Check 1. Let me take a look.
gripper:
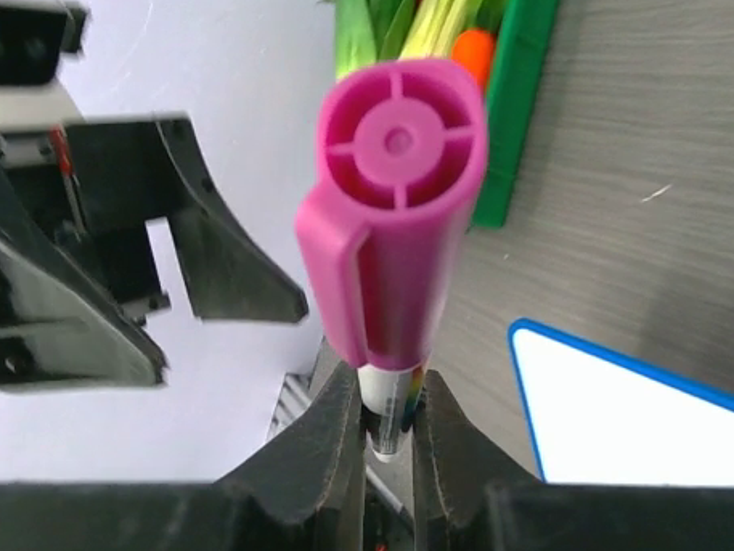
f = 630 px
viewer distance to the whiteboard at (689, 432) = 277 millimetres
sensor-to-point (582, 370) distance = 330 millimetres
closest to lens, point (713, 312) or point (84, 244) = point (84, 244)
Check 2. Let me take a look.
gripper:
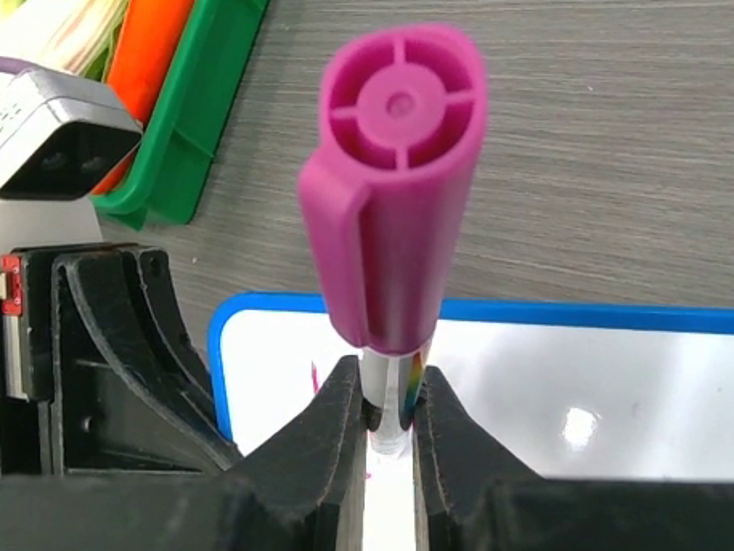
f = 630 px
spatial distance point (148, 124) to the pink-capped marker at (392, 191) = 400 millimetres
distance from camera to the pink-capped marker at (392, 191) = 49 millimetres
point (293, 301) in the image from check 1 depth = 274 millimetres
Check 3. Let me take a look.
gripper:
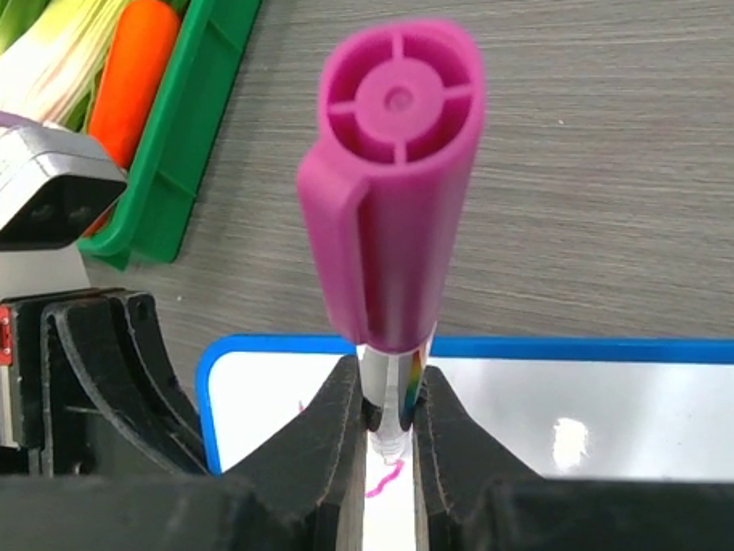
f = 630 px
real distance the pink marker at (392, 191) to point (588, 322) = 275 millimetres
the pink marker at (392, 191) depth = 51 millimetres
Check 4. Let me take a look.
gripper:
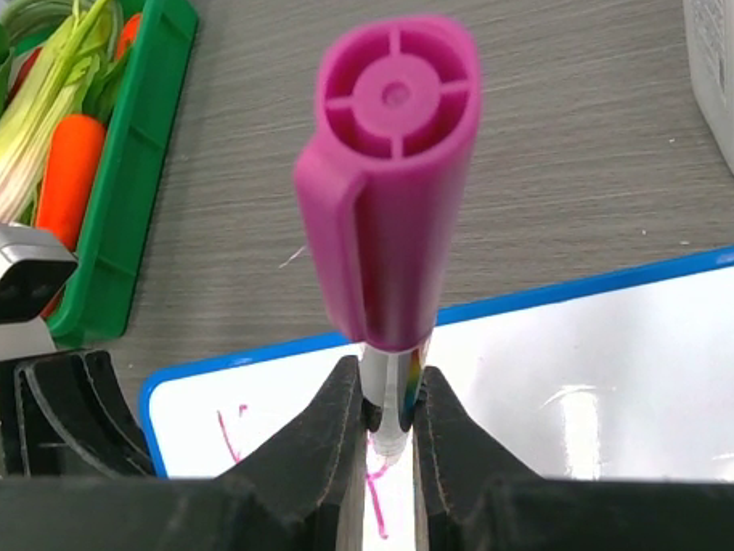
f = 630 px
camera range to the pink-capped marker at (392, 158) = 51 millimetres
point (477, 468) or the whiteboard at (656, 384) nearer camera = point (477, 468)
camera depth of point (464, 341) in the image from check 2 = 180 millimetres
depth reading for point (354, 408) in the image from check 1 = 112 millimetres
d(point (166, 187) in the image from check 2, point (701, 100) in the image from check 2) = 318 millimetres
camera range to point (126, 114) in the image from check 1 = 741 millimetres
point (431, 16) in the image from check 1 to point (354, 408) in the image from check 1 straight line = 564 millimetres
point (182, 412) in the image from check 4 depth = 274 millimetres
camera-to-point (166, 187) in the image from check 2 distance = 419 millimetres
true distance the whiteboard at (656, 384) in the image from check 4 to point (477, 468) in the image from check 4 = 129 millimetres
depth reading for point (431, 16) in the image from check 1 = 603 millimetres
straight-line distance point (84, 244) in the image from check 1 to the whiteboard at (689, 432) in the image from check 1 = 286 millimetres
